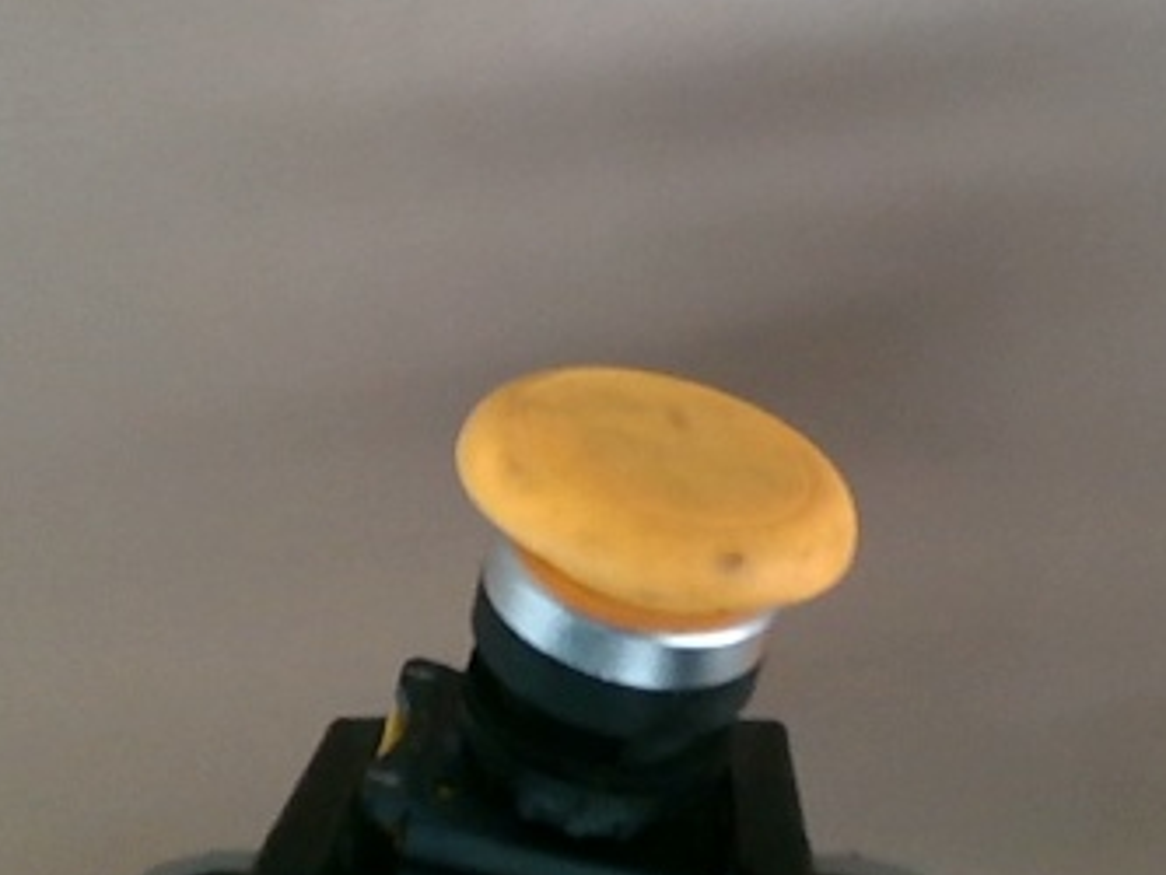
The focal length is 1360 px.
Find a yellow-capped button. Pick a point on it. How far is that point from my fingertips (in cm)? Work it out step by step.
Where the fingertips would meet: at (564, 803), depth ≈ 16.4 cm
Yellow-capped button: at (656, 498), depth ≈ 12.5 cm
Ahead = object depth − fingertip depth = 12.5 − 16.4 = -3.9 cm
Right of the fingertips ≈ 1.1 cm
Down from the fingertips ≈ -4.2 cm
Straight-line distance = √(ahead² + right² + down²) = √((-3.9)² + 1.1² + (-4.2)²) = 5.8 cm
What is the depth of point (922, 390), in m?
0.438
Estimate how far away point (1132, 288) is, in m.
0.424
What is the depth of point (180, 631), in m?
0.486
